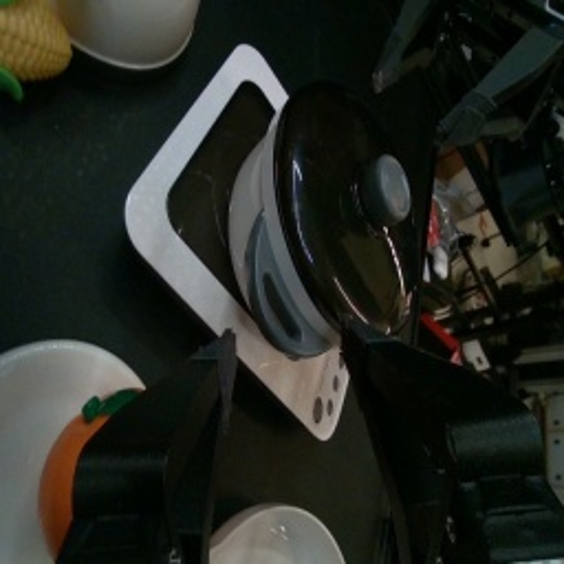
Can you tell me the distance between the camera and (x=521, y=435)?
72 millimetres

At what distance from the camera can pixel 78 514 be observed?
0.223ft

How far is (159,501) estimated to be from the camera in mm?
69

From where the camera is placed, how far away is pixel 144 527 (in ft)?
0.223

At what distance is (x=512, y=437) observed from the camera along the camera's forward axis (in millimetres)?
72
